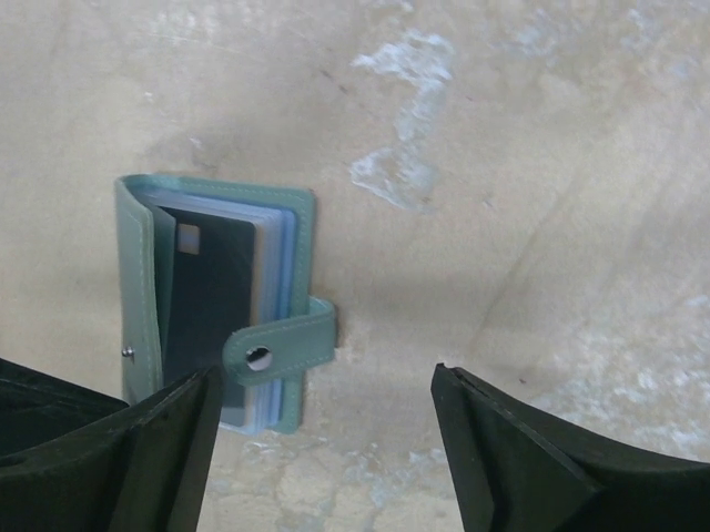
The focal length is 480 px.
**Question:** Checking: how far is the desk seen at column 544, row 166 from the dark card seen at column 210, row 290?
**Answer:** 128 millimeters

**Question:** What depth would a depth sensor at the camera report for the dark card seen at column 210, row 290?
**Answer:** 185 millimeters

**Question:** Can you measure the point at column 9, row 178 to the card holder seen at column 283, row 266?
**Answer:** 146 millimeters

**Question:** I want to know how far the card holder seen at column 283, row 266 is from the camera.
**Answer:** 185 millimeters

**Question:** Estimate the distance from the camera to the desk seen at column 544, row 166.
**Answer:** 161 millimeters

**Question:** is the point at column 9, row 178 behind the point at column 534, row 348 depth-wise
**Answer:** yes

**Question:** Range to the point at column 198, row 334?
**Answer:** 192 millimeters

